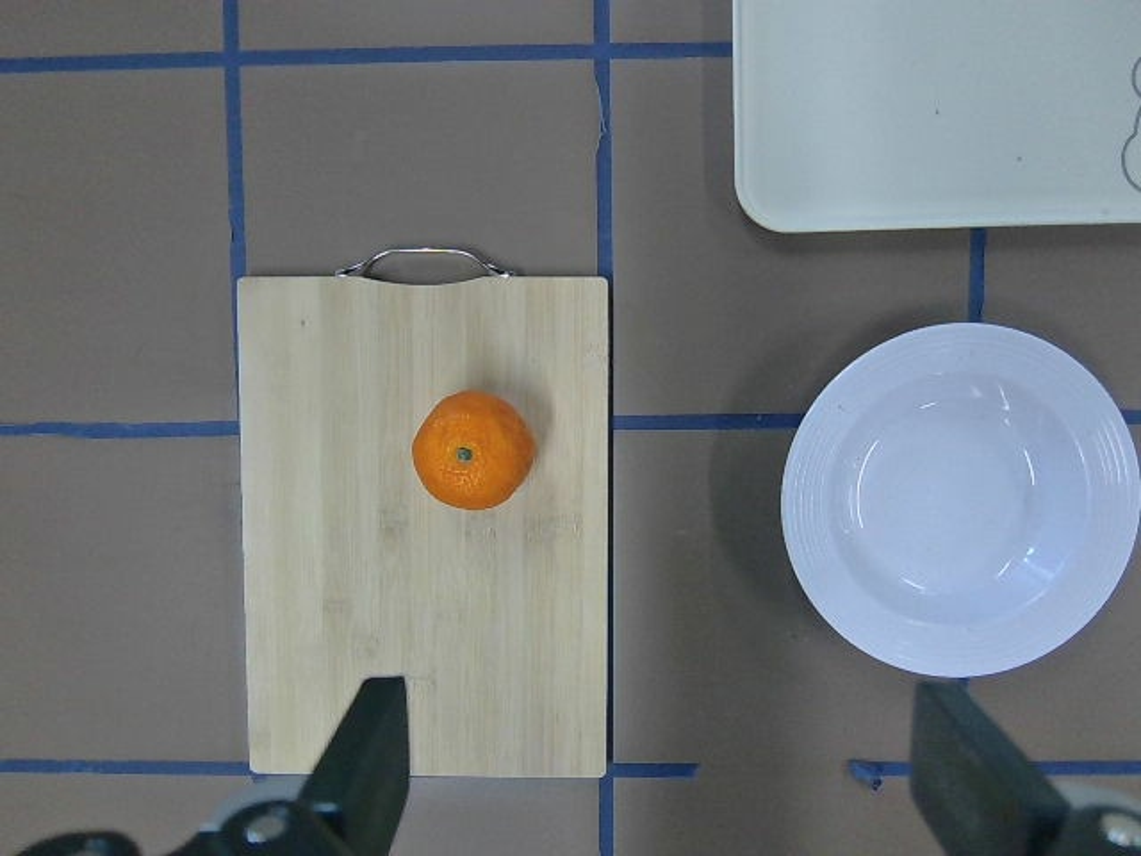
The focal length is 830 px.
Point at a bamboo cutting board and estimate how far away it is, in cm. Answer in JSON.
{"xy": [375, 578], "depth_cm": 55.0}
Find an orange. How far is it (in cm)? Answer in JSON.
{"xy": [473, 446], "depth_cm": 47.4}
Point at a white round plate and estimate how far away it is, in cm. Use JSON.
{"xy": [960, 494], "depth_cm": 54.2}
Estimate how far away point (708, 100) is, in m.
0.533
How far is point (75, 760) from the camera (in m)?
0.579
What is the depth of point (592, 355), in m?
0.538
